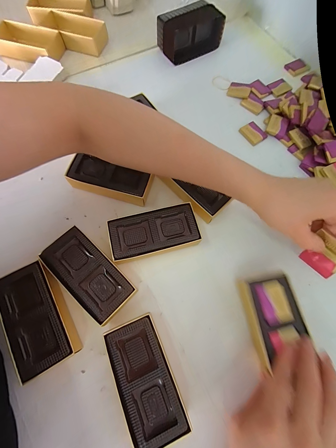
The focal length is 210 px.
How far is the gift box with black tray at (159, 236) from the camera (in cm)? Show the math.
Endpoints: (109, 243), (196, 221)
Physical span ≈ 12.0 cm
Span in the image = √((196 − 109)² + (243 − 221)²) = 90 px
Depth = focal length × physical span / span in the image = 210 × 12.0 / 90 = 28.0 cm
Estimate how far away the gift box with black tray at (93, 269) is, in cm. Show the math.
Endpoints: (54, 241), (119, 308)
Physical span ≈ 11.6 cm
Span in the image = √((119 − 54)² + (308 − 241)²) = 93 px
Depth = focal length × physical span / span in the image = 210 × 11.6 / 93 = 26.2 cm
